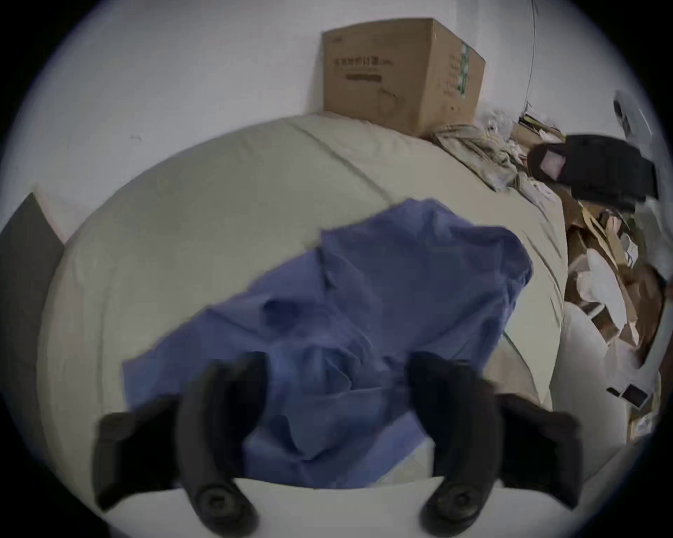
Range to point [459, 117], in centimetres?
I'd say 61.8 centimetres.
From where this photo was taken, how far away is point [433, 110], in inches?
It's roughly 20.6 inches from the lens.
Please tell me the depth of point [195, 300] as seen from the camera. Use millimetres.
178 millimetres from the camera.
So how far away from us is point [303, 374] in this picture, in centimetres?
That's 13.4 centimetres.
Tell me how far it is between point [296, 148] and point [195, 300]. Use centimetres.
About 43.0 centimetres.
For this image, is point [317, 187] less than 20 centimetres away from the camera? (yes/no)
No.
